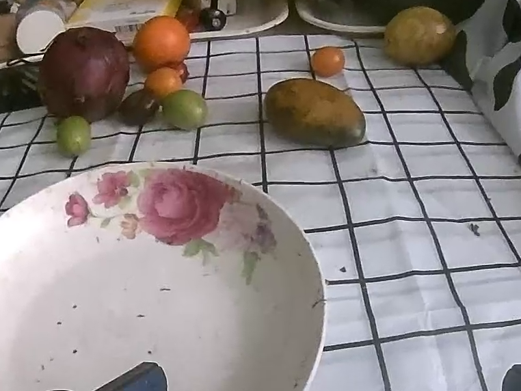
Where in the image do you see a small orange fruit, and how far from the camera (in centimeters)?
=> 327,61, 41.5 cm
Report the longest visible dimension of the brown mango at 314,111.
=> 7.0 cm
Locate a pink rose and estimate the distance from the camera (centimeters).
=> 181,206, 28.0 cm
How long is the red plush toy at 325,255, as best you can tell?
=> red plush toy not visible
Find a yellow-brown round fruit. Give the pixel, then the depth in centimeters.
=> 420,35, 41.6 cm
